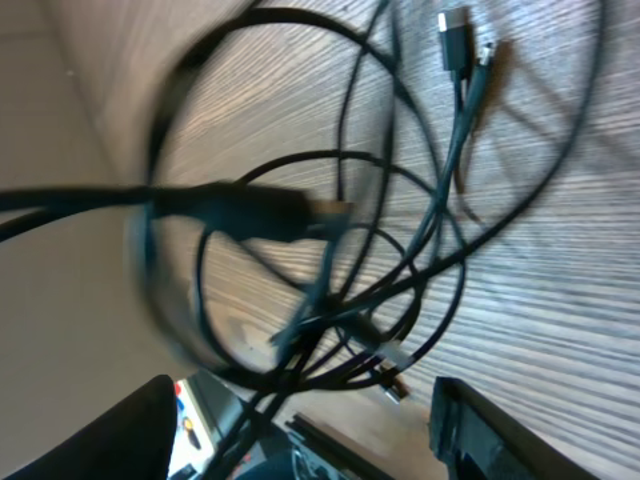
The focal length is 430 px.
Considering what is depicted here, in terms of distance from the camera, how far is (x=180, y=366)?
33.43 inches

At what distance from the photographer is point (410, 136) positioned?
219mm

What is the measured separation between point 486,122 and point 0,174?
768 mm

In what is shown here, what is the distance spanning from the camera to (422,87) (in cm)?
20.2

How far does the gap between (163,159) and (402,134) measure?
39.6 cm

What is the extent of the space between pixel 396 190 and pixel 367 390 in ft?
0.644

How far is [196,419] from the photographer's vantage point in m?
1.943

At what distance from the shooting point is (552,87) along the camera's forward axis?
159mm

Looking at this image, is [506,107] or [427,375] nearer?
[506,107]

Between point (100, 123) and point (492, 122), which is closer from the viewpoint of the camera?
point (492, 122)

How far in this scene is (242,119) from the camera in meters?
0.343

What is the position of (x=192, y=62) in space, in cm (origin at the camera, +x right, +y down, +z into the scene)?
(-10.9, -15.3, 36.8)

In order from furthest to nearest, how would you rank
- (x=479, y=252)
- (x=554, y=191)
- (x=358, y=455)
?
1. (x=358, y=455)
2. (x=479, y=252)
3. (x=554, y=191)

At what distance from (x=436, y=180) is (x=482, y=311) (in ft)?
0.242

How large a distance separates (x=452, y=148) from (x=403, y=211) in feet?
0.176

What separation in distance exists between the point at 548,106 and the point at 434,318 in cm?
14.0

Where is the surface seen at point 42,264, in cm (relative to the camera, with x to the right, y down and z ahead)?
(-46.6, 4.1, 71.0)

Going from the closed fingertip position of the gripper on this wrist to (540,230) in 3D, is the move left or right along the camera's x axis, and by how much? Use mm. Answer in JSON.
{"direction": "right", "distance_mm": 97}

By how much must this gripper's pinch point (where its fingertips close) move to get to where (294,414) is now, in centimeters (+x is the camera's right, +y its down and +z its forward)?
(-3.0, 18.5, 44.9)

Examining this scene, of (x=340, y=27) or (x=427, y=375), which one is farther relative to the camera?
(x=427, y=375)

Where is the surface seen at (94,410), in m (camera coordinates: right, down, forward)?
(-0.404, 0.304, 0.760)

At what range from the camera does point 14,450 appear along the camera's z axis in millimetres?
697

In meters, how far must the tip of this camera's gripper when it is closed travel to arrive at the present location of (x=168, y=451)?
0.031

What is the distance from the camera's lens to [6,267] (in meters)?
0.683

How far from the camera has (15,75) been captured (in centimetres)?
68.7

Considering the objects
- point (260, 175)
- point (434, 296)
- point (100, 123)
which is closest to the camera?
point (434, 296)

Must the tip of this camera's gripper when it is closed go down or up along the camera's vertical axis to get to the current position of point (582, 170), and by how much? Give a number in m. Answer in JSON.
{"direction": "up", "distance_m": 0.061}
